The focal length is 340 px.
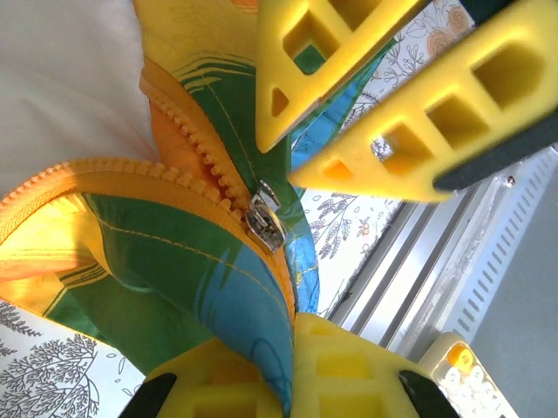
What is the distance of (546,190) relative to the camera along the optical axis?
0.365m

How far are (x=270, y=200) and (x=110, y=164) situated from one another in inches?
1.56

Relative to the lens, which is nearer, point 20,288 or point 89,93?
point 20,288

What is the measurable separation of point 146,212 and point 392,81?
273mm

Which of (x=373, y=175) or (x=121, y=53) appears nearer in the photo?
(x=373, y=175)

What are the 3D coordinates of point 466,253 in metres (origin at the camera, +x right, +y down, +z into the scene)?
(0.171, 0.041, 0.312)

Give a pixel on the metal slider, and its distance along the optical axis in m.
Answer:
(263, 222), 0.078 m

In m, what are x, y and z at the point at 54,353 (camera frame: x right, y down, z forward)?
(-0.124, 0.079, 0.184)

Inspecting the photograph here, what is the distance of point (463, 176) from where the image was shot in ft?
0.235

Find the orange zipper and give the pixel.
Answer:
(193, 128)

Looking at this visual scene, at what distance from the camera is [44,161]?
0.184 meters

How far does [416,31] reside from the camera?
30.3cm

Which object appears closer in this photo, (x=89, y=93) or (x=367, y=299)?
(x=89, y=93)

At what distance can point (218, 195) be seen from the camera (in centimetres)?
7.5

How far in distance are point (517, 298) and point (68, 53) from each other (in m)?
0.427

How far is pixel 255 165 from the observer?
92mm

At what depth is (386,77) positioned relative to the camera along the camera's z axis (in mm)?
287

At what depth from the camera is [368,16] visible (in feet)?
0.218

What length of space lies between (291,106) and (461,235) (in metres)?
0.289
